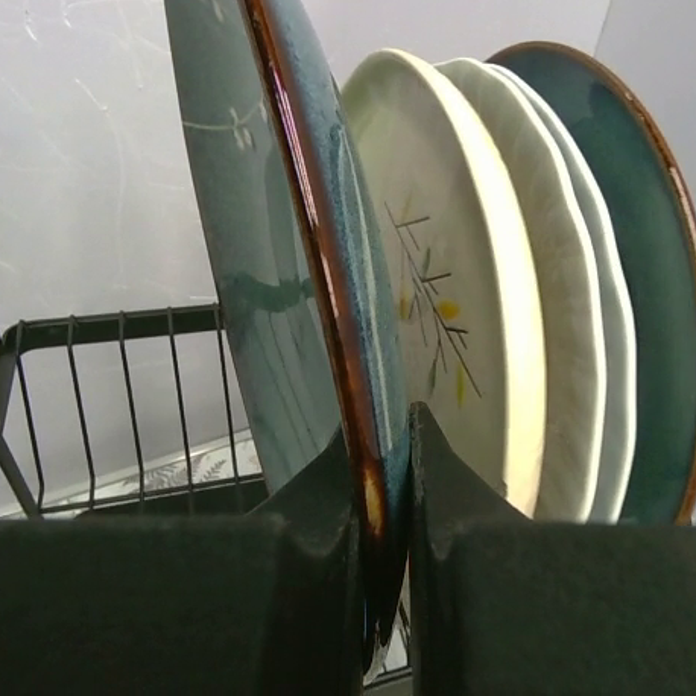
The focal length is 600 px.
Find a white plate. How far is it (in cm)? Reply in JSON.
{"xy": [564, 256], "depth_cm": 14.9}
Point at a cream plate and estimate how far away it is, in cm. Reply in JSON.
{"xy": [614, 297], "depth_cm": 14.7}
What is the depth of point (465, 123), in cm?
15.5
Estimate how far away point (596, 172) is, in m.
0.166
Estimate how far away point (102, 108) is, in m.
0.367
